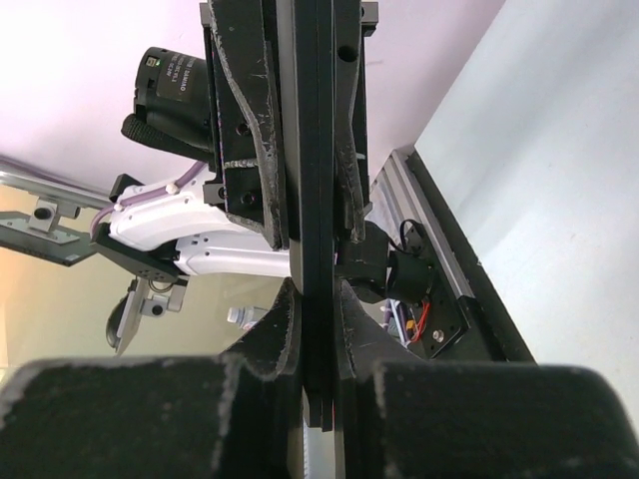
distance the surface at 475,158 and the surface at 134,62 50.7 centimeters
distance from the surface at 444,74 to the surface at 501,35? 12.7 centimeters
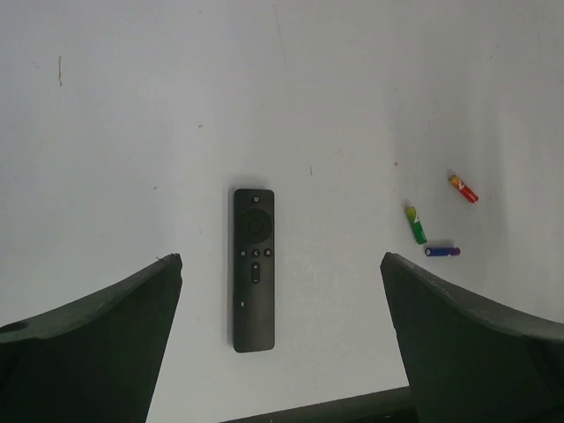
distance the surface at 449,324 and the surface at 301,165 27.5 centimeters
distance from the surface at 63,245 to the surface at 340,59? 32.4 centimeters
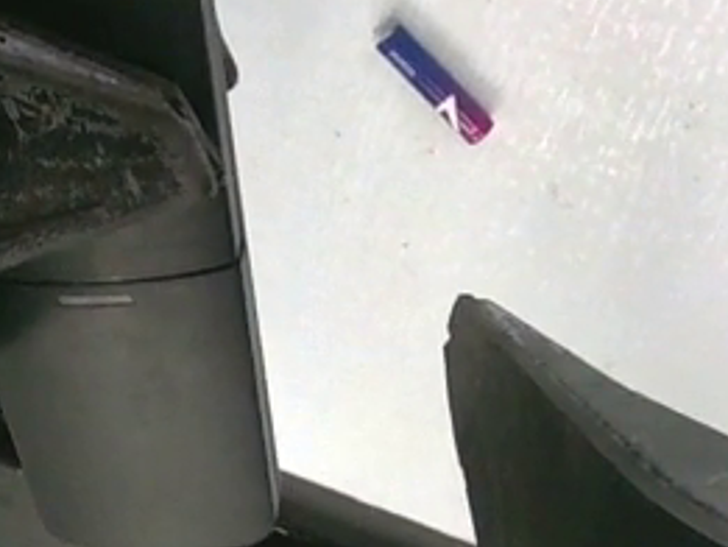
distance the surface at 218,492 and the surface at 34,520 28.5 centimeters
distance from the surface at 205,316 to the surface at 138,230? 1.7 centimeters
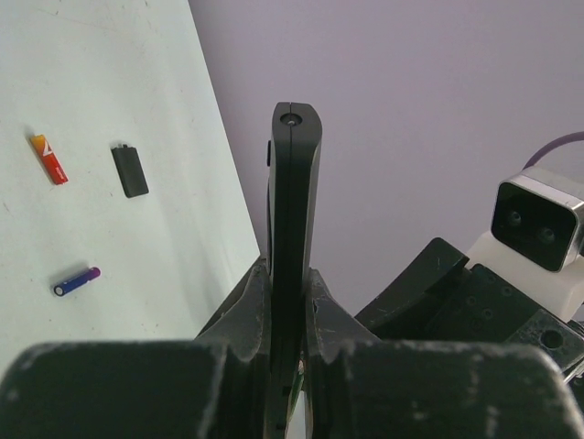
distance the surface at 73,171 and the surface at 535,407 38.4 centimeters
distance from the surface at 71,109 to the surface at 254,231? 52.1 centimeters
